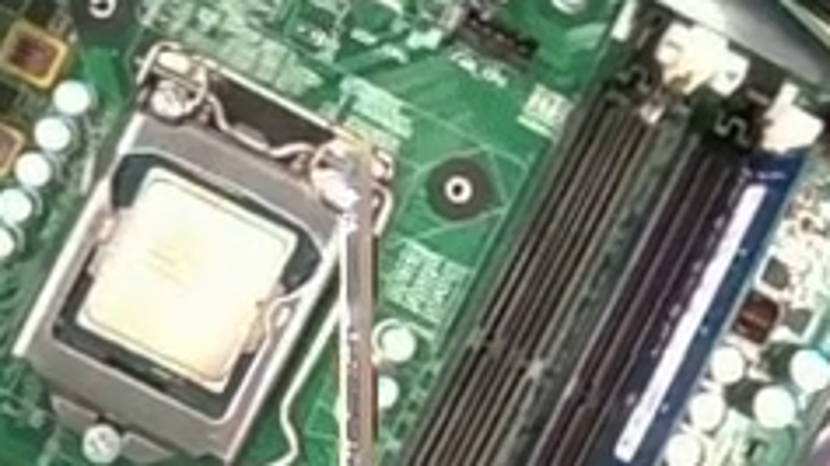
I need to know whether the CPU socket is narrow enough for fingers that open to 10 cm. Is it?
=> yep
Which way sideways should the CPU socket move so that it sits halfway across the photo horizontally?
=> right
